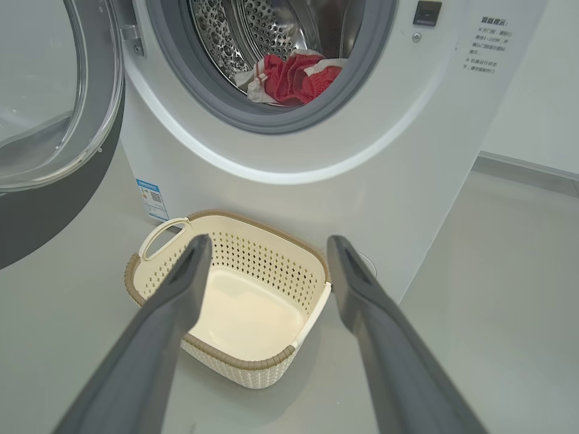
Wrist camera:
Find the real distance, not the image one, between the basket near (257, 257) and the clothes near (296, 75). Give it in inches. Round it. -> 12 in
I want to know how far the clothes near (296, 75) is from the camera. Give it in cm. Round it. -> 44 cm
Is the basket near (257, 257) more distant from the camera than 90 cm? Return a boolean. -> False
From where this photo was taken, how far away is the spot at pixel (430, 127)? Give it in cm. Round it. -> 33 cm
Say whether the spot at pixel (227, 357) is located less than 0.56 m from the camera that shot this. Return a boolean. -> True
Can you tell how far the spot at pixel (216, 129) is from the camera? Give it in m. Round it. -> 0.45 m
